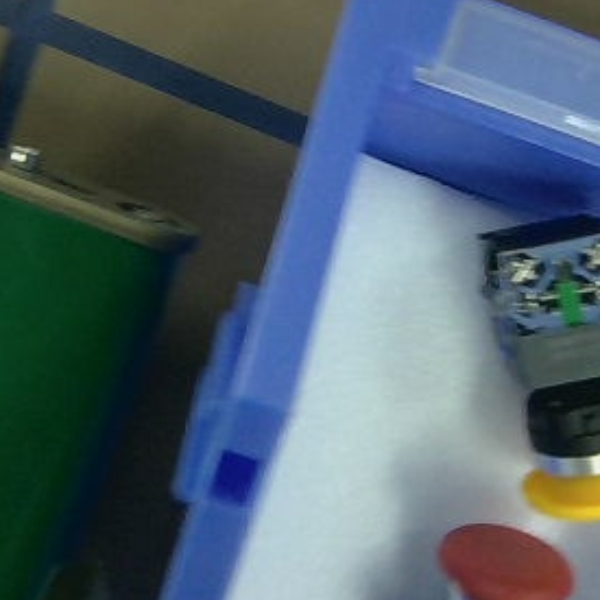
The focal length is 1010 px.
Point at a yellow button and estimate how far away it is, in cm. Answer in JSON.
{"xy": [590, 489], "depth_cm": 28.5}
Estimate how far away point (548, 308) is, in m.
0.27
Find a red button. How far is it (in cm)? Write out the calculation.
Position in the image: (505, 568)
Endpoints: (440, 550), (572, 587)
Apparent size = √((572 − 440)² + (587 − 550)²) = 137 px
Real size ≈ 3.7 cm
Depth = focal length × real size / apparent size = 1010 × 3.7 / 137 = 27.3 cm
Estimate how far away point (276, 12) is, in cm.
31.2
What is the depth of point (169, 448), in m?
0.33
